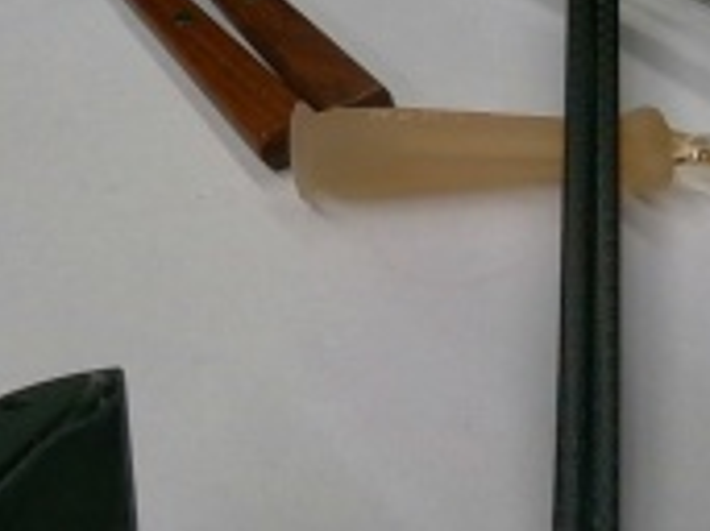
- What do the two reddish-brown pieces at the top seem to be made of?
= Wood
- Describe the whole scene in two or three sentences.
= A pale tan, slightly translucent handle lies on a white surface, with a long dark double strip crossing over it on the right. Two reddish-brown wooden pieces reach in from the top, and part of a dark green object shows in the lower left corner.
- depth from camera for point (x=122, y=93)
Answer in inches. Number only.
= 9.6
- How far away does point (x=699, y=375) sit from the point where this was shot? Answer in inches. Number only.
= 6.0
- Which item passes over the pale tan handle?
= The long dark double strip
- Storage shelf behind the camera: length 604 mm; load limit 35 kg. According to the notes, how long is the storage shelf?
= 604 mm
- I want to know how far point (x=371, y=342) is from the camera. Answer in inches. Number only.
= 6.7
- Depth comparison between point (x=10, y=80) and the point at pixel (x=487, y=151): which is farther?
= point (x=10, y=80)
